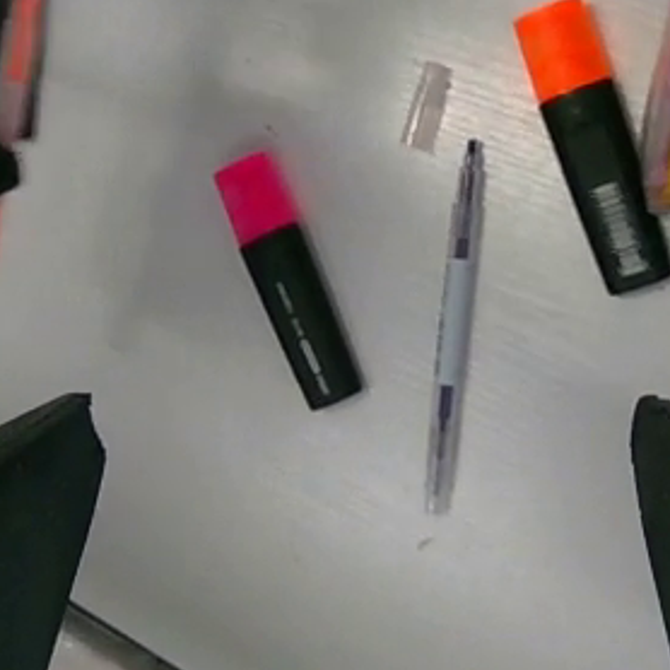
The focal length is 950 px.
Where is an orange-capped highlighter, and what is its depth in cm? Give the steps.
Pixel: (579, 100)
Endpoints: (548, 6), (641, 285)
Size in pixels = √((641 − 548)² + (285 − 6)²) = 294 px
Real size ≈ 10.2 cm
Distance from the camera = focal length × real size ÷ size in pixels = 950 × 10.2 ÷ 294 = 33.0 cm
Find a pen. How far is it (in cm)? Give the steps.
Pixel: (456, 319)
Endpoints: (434, 514), (476, 140)
Size in pixels = √((476 − 434)² + (514 − 140)²) = 376 px
Real size ≈ 14.6 cm
Distance from the camera = focal length × real size ÷ size in pixels = 950 × 14.6 ÷ 376 = 36.9 cm
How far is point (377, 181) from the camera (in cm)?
37.2
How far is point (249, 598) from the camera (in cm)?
40.6
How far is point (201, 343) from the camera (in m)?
0.41
